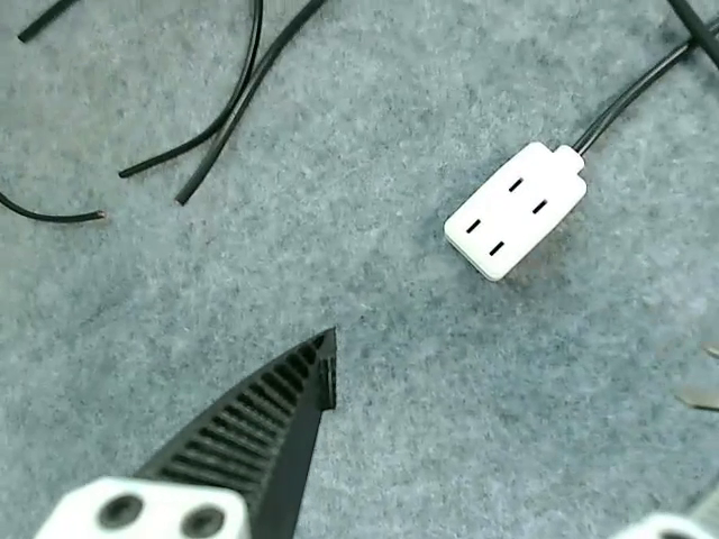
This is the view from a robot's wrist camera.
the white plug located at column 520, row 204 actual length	0.056m
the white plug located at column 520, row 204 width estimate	0.029m
